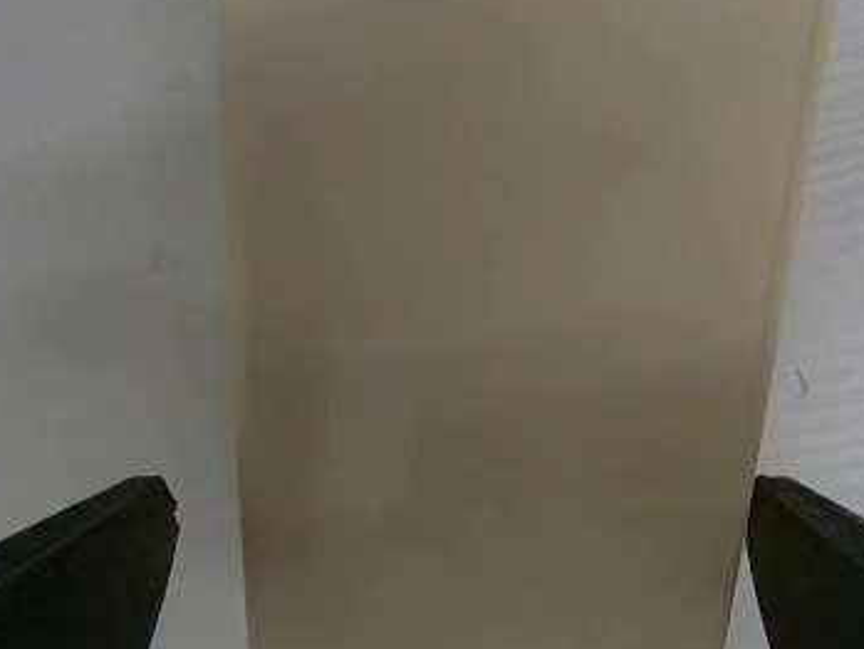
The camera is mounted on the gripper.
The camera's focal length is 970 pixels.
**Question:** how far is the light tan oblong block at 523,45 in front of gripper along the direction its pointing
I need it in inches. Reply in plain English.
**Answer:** The axial distance from the jaws to the light tan oblong block at 523,45 is 0.8 in.

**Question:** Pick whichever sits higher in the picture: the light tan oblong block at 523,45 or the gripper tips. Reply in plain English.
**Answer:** The light tan oblong block at 523,45 is higher in the picture.

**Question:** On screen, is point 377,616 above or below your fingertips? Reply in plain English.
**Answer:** Point 377,616 appears below the fingertips in the photo.

